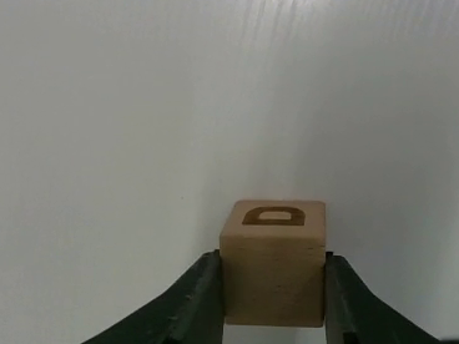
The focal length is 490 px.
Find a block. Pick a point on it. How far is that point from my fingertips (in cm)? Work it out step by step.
Where the fingertips would meet: pixel (275, 266), depth ≈ 14.9 cm
Block: pixel (272, 242), depth ≈ 13.7 cm
Forward = object depth - fingertip depth = 13.7 - 14.9 = -1.2 cm
Right of the fingertips ≈ 0.0 cm
Down from the fingertips ≈ -0.8 cm
Straight-line distance = √(forward² + right² + down²) = √((-1.2)² + 0.0² + (-0.8)²) = 1.4 cm
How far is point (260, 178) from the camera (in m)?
0.159
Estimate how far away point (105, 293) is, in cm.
17.7
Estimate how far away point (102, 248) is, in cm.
17.1
